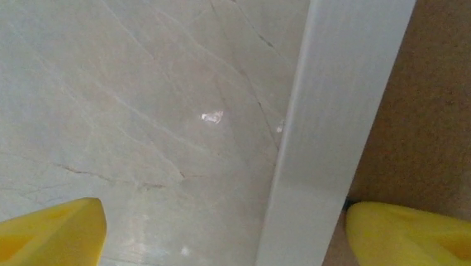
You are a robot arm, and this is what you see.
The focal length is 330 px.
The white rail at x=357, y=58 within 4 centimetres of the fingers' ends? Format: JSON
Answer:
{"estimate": false}
